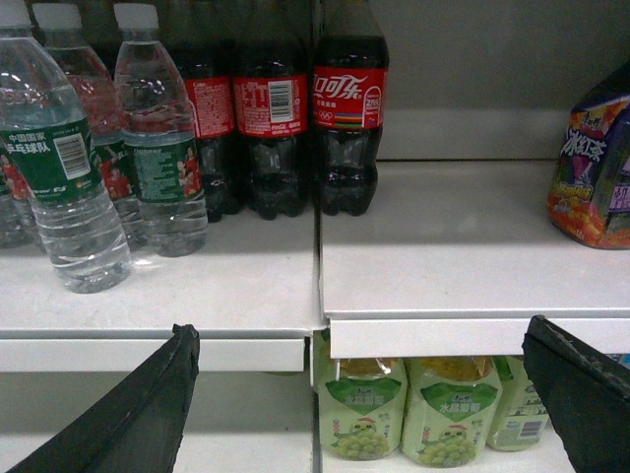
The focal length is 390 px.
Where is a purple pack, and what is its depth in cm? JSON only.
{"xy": [596, 168], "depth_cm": 37.1}
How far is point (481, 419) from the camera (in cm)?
40.4
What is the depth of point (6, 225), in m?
0.40
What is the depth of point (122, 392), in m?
0.07
